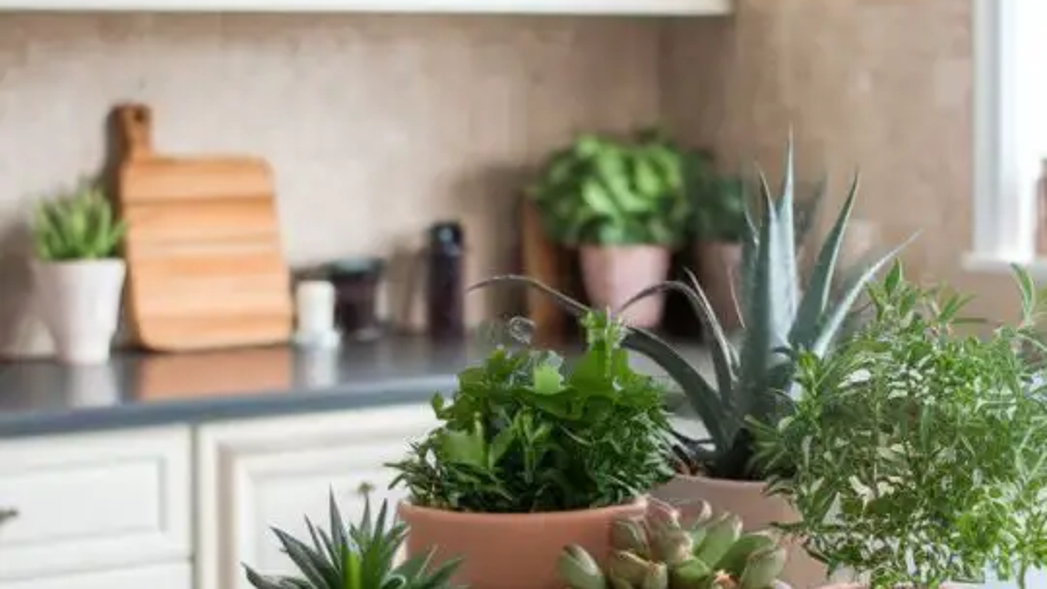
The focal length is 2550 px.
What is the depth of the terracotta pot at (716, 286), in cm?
471.3
